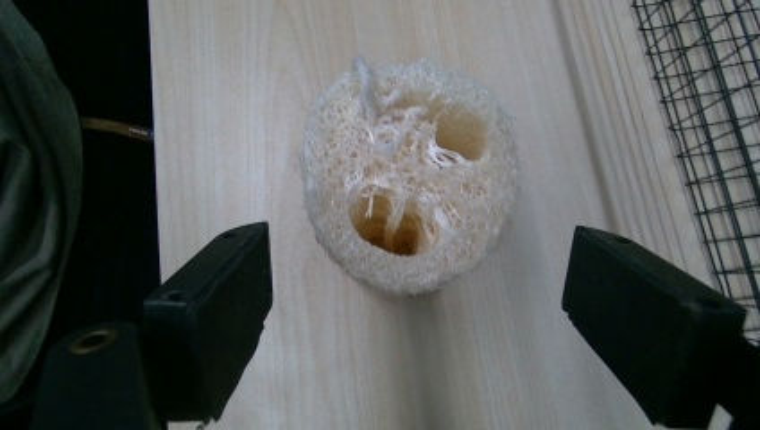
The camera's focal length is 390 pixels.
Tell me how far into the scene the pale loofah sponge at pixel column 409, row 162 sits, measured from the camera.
Roughly 10.2 cm.
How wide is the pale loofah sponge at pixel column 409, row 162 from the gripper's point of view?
Roughly 5.6 cm.
